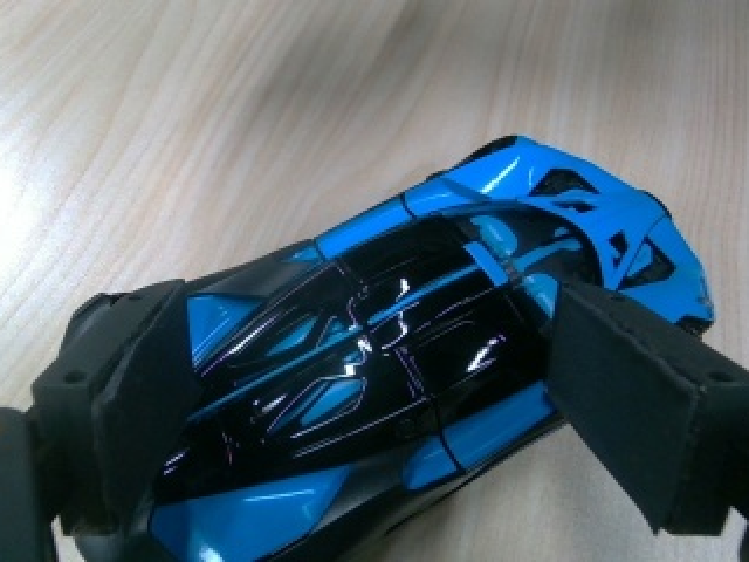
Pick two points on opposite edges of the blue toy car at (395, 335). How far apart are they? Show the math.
Physical size ≈ 5.5 cm
Edges: (344, 224), (464, 481)
Size in pixels = √((464 − 344)² + (481 − 224)²) = 284 px
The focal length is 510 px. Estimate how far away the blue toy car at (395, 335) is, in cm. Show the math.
Distance = focal length × physical size ÷ size in pixels = 510 × 5.5 ÷ 284 = 9.9 cm
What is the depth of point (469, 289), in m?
0.09
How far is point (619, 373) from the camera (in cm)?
7.2
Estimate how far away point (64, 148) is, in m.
0.18
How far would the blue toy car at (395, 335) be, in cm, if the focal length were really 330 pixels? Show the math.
Distance = focal length × physical size ÷ size in pixels = 330 × 5.5 ÷ 284 = 6.4 cm
